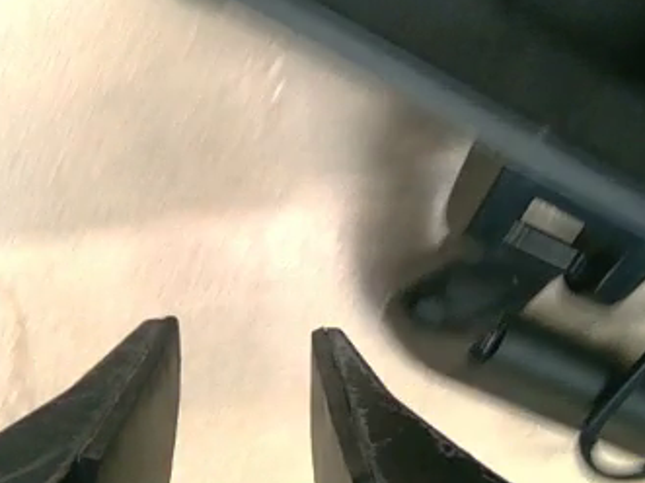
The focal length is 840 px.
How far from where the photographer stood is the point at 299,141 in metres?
0.181

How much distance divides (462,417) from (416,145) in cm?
7.5

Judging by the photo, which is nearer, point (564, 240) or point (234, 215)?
point (564, 240)

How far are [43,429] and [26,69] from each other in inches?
3.76

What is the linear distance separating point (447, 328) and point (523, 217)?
40mm

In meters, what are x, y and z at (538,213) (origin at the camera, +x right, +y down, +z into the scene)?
(0.037, -0.005, 0.146)

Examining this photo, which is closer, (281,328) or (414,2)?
(414,2)

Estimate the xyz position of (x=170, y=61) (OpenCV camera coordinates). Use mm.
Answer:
(-31, -37, 170)

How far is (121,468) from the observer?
91mm

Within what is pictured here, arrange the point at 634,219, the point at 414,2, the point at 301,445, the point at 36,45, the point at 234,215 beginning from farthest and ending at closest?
1. the point at 301,445
2. the point at 234,215
3. the point at 36,45
4. the point at 634,219
5. the point at 414,2

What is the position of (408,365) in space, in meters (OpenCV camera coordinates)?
(0.020, 0.030, 0.207)

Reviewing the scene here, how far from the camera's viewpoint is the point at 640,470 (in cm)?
20.7

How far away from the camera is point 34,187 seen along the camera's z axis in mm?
175

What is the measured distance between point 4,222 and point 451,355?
0.330 feet

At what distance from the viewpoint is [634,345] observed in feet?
0.683

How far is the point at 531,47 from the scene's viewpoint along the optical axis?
130mm

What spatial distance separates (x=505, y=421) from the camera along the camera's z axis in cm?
22.1

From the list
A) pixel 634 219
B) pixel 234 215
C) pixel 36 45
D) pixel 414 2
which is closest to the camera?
pixel 414 2

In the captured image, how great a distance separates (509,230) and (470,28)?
0.037 metres

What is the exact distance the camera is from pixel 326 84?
6.99 inches

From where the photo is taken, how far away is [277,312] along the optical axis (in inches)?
7.76

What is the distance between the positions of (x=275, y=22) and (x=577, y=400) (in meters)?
0.119

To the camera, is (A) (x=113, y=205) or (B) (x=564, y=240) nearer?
(B) (x=564, y=240)
